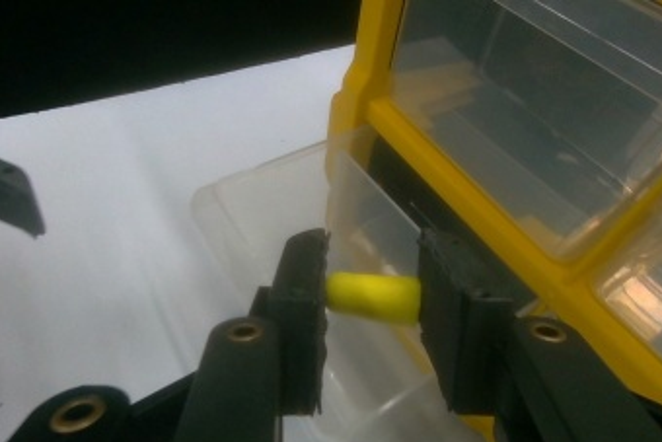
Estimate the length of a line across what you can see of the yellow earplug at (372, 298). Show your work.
Actual span: about 1.1 cm
Edge pixels: (371, 318), (374, 273)
Apparent span = sqrt((374 - 371)^2 + (318 - 273)^2) = 45 px
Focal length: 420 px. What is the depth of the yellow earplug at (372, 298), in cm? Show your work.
Distance from the camera = focal length * actual span / apparent span = 420 * 1.1 / 45 = 10.3 cm
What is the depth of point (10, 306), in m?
0.250
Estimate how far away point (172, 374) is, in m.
0.233
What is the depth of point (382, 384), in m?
0.239
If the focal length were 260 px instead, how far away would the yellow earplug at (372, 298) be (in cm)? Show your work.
Distance from the camera = focal length * actual span / apparent span = 260 * 1.1 / 45 = 6.4 cm
